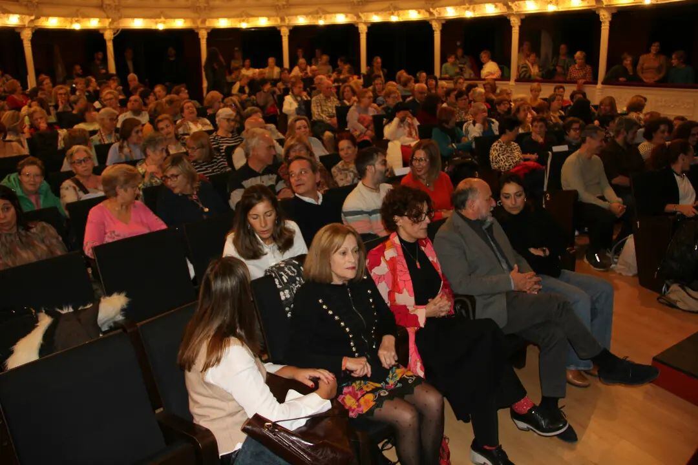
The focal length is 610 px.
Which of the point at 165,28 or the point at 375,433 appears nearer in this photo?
the point at 375,433

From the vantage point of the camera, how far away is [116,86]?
37.5ft

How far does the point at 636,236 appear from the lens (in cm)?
485

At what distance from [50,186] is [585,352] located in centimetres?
427

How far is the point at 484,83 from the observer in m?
11.2

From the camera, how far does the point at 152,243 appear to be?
348 centimetres

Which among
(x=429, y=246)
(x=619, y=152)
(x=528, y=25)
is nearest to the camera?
(x=429, y=246)

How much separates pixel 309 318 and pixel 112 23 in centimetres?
1413

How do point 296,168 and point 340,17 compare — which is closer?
point 296,168

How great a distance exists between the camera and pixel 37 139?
697 centimetres

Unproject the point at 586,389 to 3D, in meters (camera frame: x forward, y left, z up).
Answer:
(3.48, -1.36, -0.90)

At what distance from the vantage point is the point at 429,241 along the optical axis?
3248 millimetres

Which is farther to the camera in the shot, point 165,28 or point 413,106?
point 165,28

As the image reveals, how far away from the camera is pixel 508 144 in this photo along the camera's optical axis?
19.6ft

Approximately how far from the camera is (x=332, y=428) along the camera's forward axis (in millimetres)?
2117

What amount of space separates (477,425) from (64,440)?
1732 mm

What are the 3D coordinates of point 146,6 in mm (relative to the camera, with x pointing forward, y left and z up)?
(14883, 4951, 5520)

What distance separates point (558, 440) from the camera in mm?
3035

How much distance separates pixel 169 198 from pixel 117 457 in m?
2.39

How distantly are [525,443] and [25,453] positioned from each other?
222 cm

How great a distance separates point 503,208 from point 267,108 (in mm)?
6552

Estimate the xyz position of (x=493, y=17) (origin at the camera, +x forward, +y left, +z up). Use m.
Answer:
(14.94, -3.54, 5.29)

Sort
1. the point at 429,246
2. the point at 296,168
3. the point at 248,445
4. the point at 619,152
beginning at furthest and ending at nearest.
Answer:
the point at 619,152 > the point at 296,168 > the point at 429,246 > the point at 248,445
